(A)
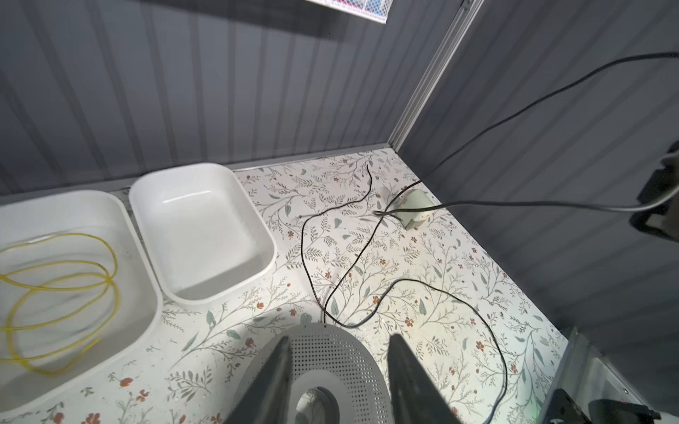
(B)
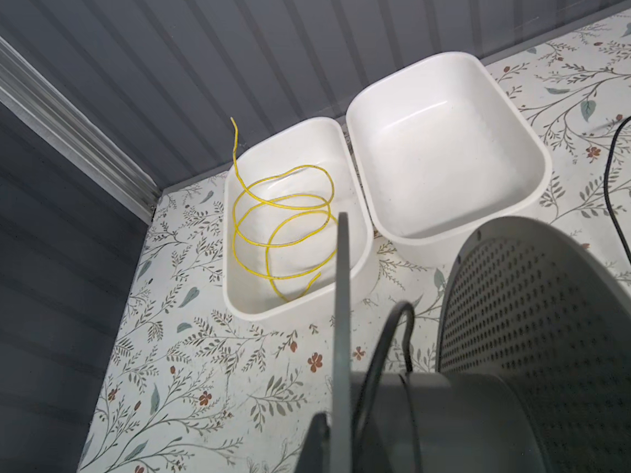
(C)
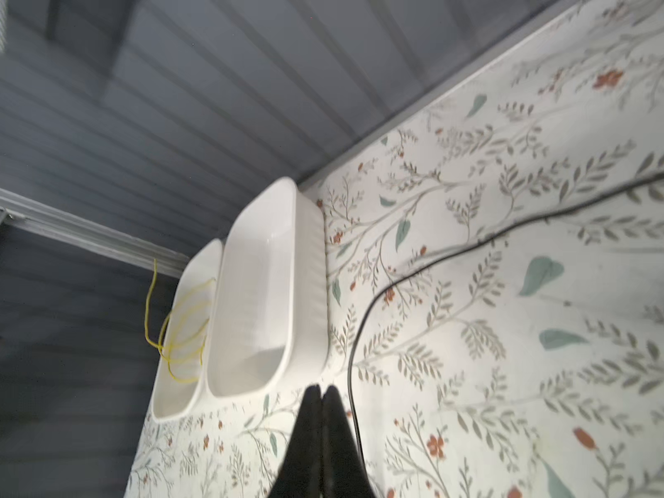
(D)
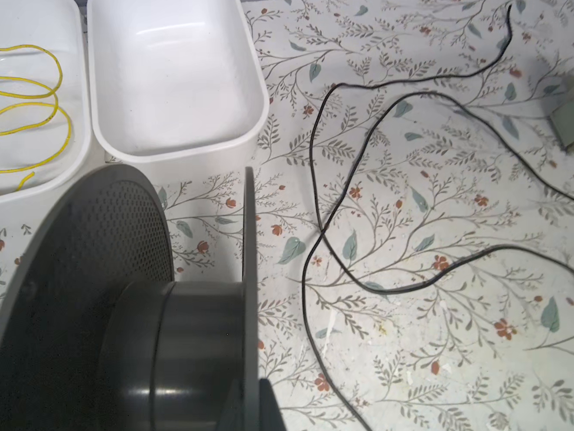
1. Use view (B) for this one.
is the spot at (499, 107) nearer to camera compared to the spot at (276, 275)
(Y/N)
Y
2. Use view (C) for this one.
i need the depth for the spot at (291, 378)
259 millimeters
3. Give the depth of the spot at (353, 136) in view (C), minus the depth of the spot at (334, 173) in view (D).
72 millimeters
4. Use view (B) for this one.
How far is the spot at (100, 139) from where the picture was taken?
617 millimeters
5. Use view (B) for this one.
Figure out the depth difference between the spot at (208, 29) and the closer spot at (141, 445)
88 millimeters
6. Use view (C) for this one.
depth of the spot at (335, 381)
280 millimeters
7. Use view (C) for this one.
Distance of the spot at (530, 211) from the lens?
211 millimeters
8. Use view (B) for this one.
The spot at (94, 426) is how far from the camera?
449 millimeters
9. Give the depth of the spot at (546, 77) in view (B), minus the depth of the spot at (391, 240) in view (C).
141 millimeters
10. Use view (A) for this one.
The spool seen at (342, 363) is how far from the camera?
324 millimeters
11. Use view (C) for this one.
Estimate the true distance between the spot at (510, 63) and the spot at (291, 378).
342 millimeters
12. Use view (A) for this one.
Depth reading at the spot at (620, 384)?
553 millimeters
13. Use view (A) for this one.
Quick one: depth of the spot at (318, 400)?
325 millimeters
